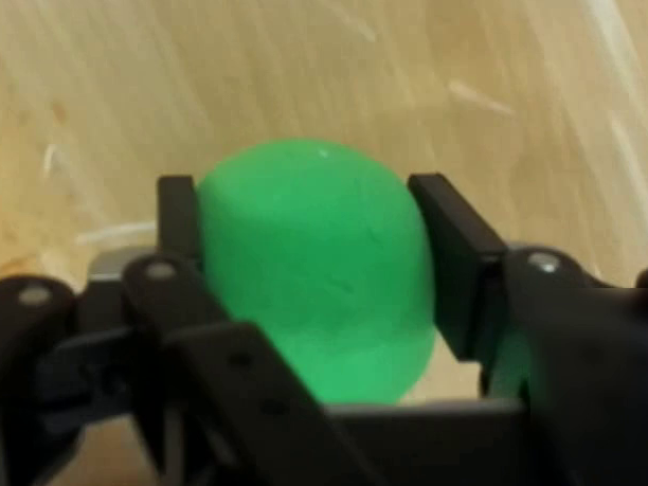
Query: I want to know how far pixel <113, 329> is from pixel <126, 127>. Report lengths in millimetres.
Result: 111 mm.
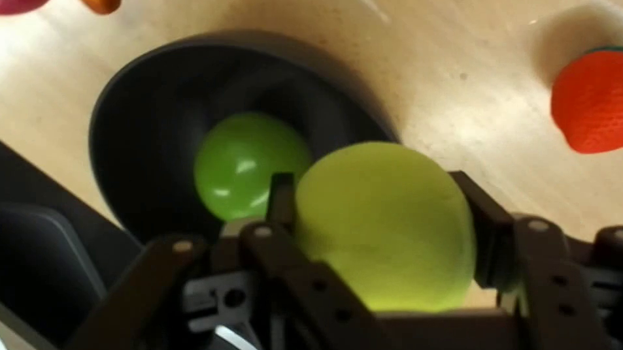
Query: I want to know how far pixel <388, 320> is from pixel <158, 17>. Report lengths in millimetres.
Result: 241 mm.
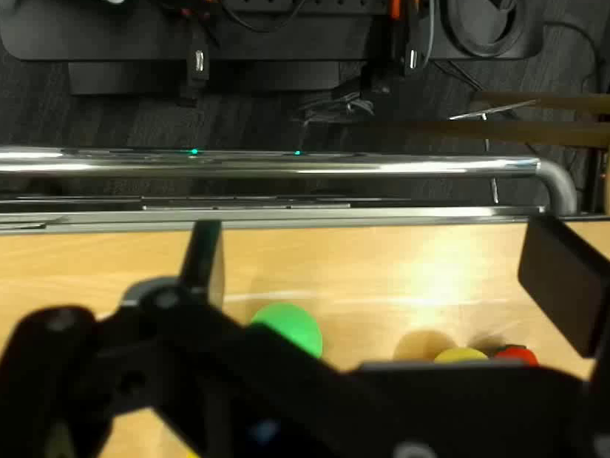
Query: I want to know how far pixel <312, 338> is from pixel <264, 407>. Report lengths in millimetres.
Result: 383 mm.
